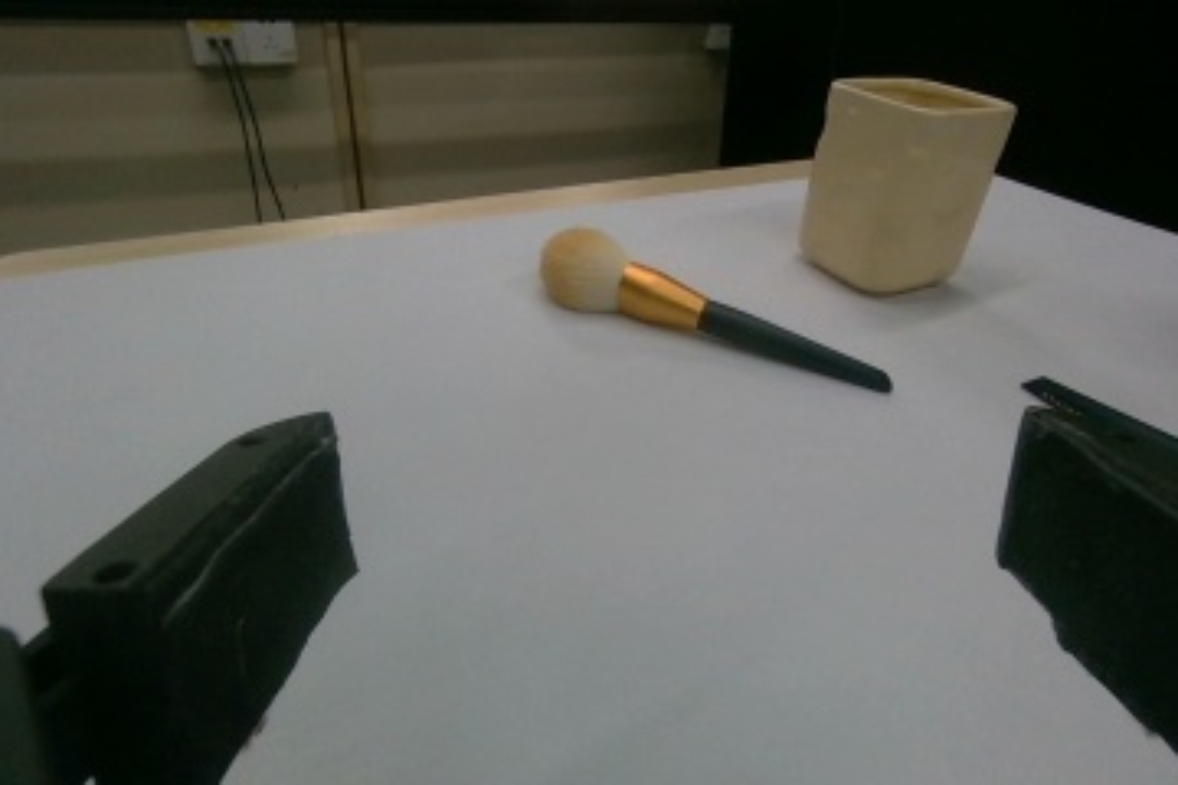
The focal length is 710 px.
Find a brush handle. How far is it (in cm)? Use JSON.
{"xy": [724, 322], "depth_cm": 35.8}
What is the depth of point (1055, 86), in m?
0.862
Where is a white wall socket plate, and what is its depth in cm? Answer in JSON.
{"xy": [263, 40], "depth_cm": 126.1}
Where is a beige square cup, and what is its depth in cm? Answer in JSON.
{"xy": [911, 139], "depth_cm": 37.3}
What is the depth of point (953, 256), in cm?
43.0
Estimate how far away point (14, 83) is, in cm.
112.4
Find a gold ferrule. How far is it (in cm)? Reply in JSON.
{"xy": [656, 302], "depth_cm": 36.8}
